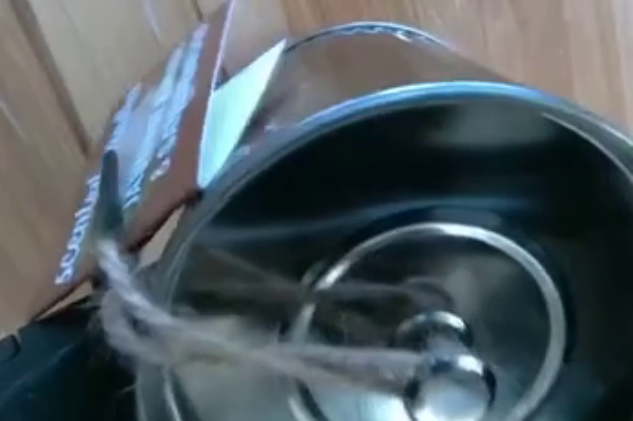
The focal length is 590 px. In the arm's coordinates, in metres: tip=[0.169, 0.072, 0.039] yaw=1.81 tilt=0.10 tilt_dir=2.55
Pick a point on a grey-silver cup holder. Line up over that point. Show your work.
Grey-silver cup holder: at (433, 325)
Going straight down, the gripper lands at: (420, 277)
Offset right in the picture ~ -0.004 m
Offset up in the picture ~ 0.011 m (as if seen from straight overhead; perspective puts the point's pixel below the landing spot)
Picture right, in the arm's axes = (cos(yaw), sin(yaw)) = (cos(1.81), sin(1.81)) = (-0.237, 0.972)
Picture up, in the arm's axes = (-sin(yaw), cos(yaw)) = (-0.972, -0.237)
Move = offset right * picture right + offset up * picture up = -0.004 * (-0.237, 0.972) + 0.011 * (-0.972, -0.237) = (-0.010, -0.006) m
Goal = tip + move = (0.169, 0.072) + (-0.010, -0.006) = (0.159, 0.066) m
Distance to move = sqrt((-0.010)**2 + (-0.006)**2) = 0.012 m
Already lined up (within 0.02 m)? 0.012 < 0.02, so yes
